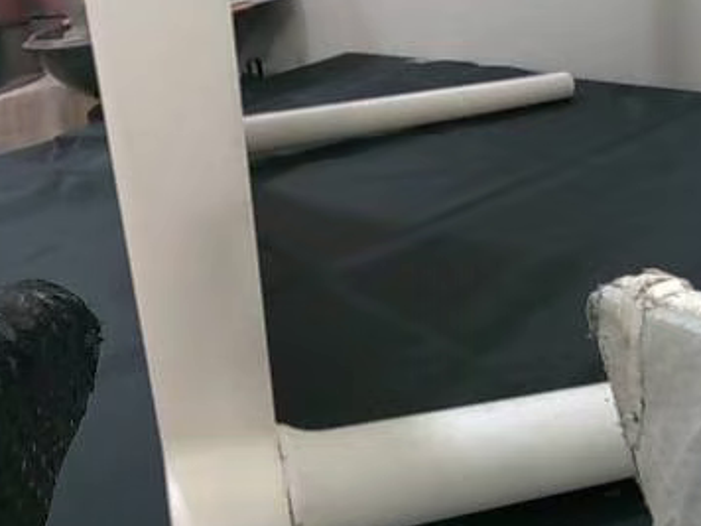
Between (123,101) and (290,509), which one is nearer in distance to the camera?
(123,101)

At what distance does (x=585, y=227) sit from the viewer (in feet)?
1.675

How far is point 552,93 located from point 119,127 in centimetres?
64.2

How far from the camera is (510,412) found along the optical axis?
28.6 cm

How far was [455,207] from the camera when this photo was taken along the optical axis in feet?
1.865

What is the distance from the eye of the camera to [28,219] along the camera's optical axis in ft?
2.174

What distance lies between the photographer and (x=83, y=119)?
118.7 cm

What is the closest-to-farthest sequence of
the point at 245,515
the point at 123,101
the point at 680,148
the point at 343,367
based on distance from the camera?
the point at 123,101, the point at 245,515, the point at 343,367, the point at 680,148

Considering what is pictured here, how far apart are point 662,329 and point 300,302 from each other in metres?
0.382

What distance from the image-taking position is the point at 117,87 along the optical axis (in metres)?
0.196

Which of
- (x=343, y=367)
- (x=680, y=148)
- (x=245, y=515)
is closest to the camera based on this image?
(x=245, y=515)

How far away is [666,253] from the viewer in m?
0.465

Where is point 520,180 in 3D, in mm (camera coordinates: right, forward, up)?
(124, 600, 62)

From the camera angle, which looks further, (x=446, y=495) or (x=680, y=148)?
(x=680, y=148)

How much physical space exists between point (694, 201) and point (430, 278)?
0.185 metres

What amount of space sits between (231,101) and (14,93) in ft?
4.105

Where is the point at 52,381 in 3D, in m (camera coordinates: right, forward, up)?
(-0.033, 0.086, -0.013)

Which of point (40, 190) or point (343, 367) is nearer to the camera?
point (343, 367)

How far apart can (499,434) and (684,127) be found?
47.3 centimetres

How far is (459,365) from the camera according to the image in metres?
0.389

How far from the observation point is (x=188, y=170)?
20.7 cm

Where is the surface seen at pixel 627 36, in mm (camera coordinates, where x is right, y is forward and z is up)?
(274, 813, 227)
